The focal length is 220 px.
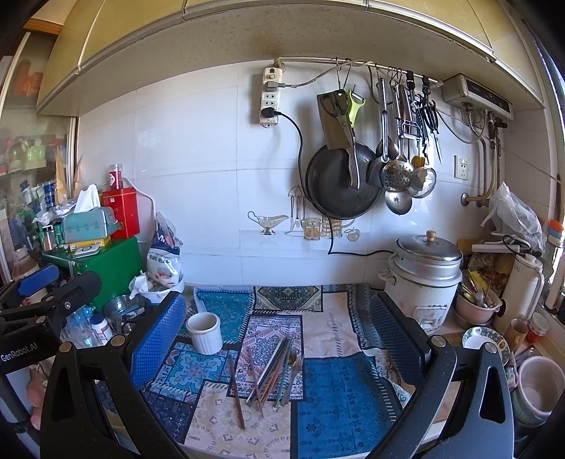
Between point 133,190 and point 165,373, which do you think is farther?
point 133,190

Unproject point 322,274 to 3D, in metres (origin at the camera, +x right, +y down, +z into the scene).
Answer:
(0.166, 0.147, 0.753)

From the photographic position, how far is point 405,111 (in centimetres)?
48.1

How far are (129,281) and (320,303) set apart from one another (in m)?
0.716

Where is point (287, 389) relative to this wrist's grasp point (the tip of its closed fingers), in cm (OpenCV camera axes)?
(2.5, 32.5, 28.3)

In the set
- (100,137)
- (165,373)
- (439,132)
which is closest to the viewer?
(165,373)

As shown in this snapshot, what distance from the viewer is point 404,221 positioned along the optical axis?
2.208ft

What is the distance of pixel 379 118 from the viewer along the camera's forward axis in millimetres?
582

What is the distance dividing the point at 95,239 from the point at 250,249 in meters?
0.568

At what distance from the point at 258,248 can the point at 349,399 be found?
0.551m

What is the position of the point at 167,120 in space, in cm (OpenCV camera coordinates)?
(-39.4, -41.0, 64.4)

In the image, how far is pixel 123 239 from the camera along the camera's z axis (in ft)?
2.207

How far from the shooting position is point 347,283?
0.755 m

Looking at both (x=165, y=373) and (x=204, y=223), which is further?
(x=204, y=223)

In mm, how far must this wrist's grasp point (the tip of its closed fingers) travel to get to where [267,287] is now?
666

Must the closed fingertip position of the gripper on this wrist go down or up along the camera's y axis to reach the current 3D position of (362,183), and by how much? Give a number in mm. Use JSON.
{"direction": "up", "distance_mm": 180}

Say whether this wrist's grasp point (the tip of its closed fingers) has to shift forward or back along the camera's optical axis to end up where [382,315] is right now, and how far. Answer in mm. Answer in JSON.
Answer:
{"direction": "back", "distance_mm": 36}

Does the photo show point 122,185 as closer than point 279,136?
No

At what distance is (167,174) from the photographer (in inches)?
27.59

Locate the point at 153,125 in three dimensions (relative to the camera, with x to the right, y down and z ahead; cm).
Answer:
(-46.1, -40.5, 65.1)

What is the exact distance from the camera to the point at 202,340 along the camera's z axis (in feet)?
1.612

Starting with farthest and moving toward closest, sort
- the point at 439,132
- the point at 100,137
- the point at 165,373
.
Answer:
the point at 100,137
the point at 439,132
the point at 165,373

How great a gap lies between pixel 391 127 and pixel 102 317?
1.050m

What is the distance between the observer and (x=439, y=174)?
610 mm

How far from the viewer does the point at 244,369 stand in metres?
0.474

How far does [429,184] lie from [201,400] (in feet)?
2.827

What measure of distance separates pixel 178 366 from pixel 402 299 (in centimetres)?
64.3
